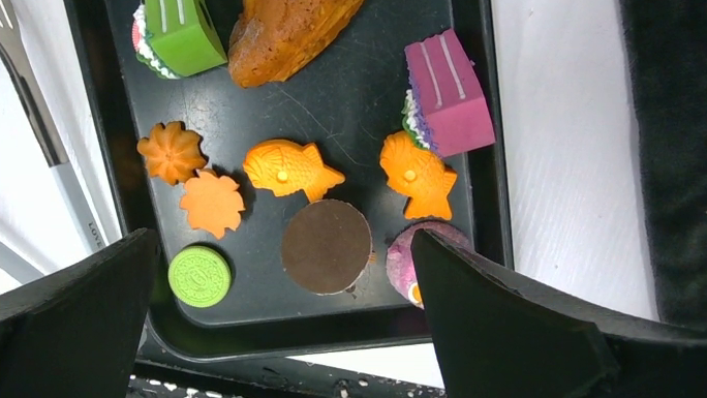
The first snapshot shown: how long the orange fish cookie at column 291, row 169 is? 6.4 cm
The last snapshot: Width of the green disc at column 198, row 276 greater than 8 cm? nope
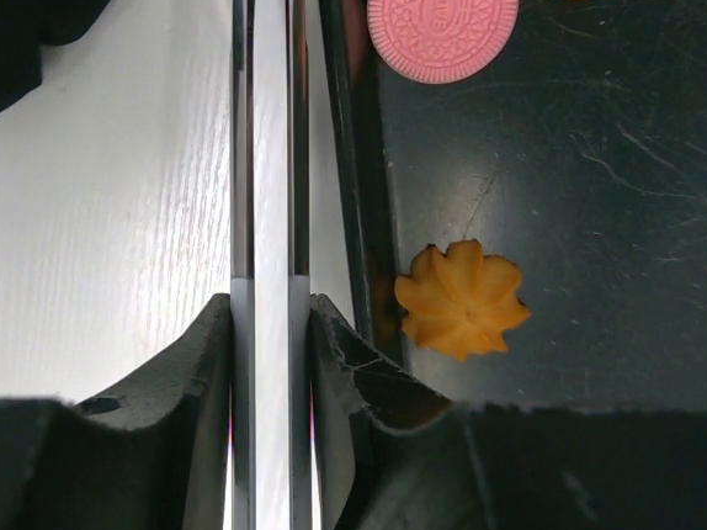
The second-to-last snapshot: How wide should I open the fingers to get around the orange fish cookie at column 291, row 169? 3.3 cm
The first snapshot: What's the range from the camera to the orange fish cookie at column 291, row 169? 27.8 cm
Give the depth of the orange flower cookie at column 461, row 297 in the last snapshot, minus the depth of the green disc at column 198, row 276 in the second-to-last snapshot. -12.8 cm
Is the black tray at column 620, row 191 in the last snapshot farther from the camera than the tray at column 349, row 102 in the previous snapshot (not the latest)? nope
